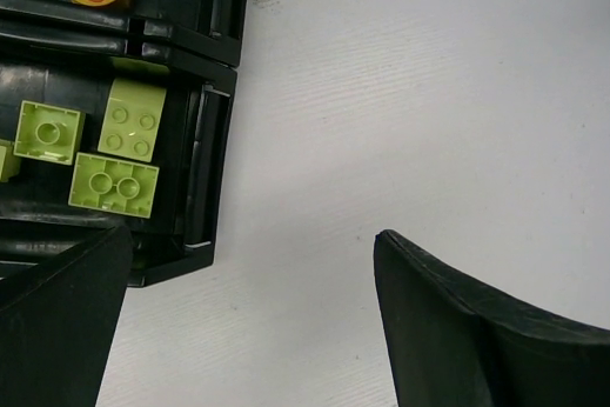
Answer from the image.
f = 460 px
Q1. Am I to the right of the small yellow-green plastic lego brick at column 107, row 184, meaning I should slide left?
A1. yes

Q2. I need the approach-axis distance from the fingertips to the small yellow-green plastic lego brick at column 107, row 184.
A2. 9.0 centimetres in the pointing direction.

